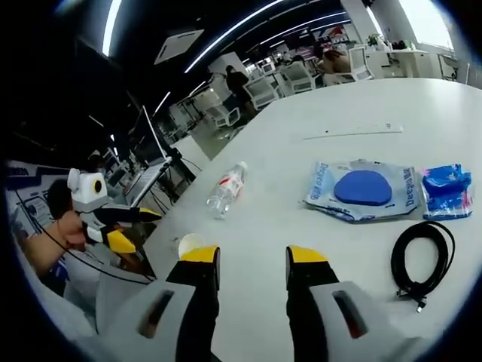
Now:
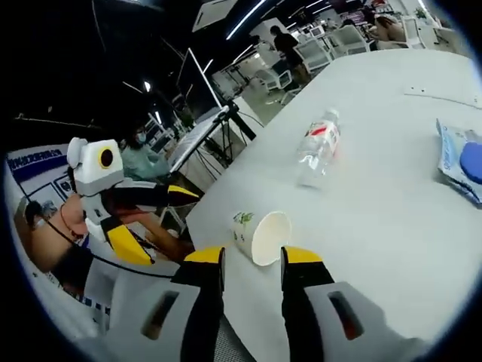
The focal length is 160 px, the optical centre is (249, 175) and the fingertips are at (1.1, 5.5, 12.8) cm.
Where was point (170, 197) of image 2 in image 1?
[141, 217]
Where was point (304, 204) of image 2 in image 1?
[215, 231]
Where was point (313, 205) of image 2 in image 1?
[220, 231]
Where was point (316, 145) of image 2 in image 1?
[220, 191]
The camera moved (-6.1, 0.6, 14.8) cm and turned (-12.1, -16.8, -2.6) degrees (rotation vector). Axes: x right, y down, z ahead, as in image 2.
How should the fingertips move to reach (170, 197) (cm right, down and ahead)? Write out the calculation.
In image 1: (141, 217)
Lens distortion: too large to triangulate
Depth ≈ 20.0 cm
Right of the camera ≈ -10.9 cm
Down from the camera ≈ 3.0 cm
Offset = (right, down, depth) - fingertips = (-10.9, 3.0, 20.0) - (1.1, 5.5, 12.8) = (-12.0, -2.5, 7.2) cm
If I closed now, would that point be between the fingertips? no
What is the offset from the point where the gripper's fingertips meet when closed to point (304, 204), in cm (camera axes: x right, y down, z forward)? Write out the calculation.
In image 1: (215, 231)
Lens distortion: too large to triangulate
Depth ≈ 23.5 cm
Right of the camera ≈ 8.6 cm
Down from the camera ≈ 4.5 cm
Offset = (right, down, depth) - fingertips = (8.6, 4.5, 23.5) - (1.1, 5.5, 12.8) = (7.5, -1.0, 10.7) cm
If I closed now, would that point be between the fingertips? no
